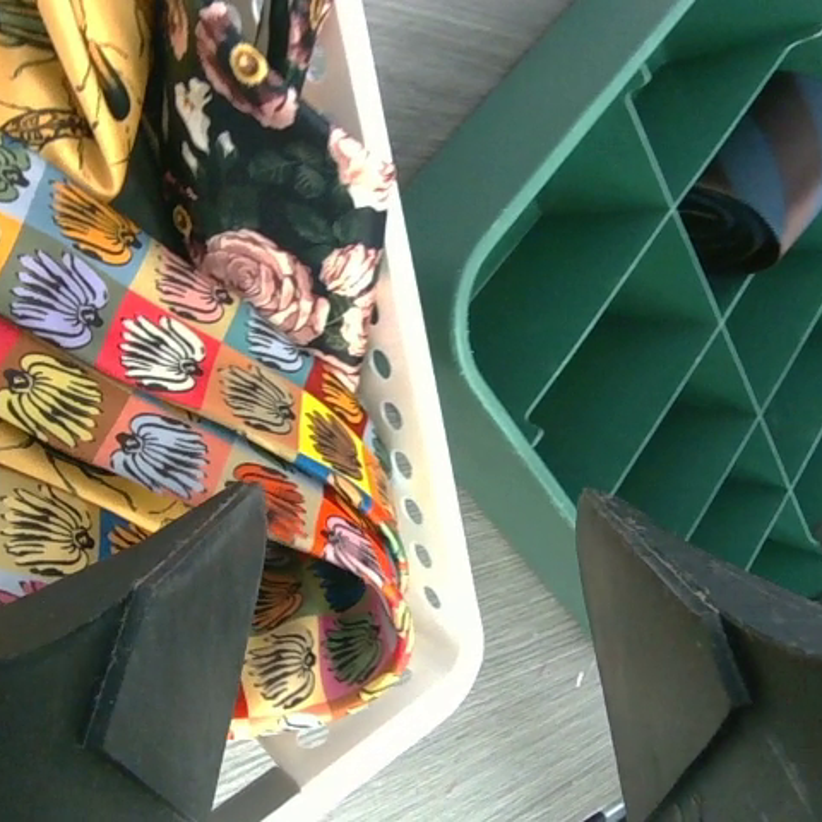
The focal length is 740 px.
As a diptych made by cutting this image in two, which panel omits the part of the green divided tray located at (577, 418), right or left?
A) right B) left
Answer: B)
Rotating the image by a half turn, which half holds the green divided tray located at (577, 418), left or right?
A) left B) right
Answer: A)
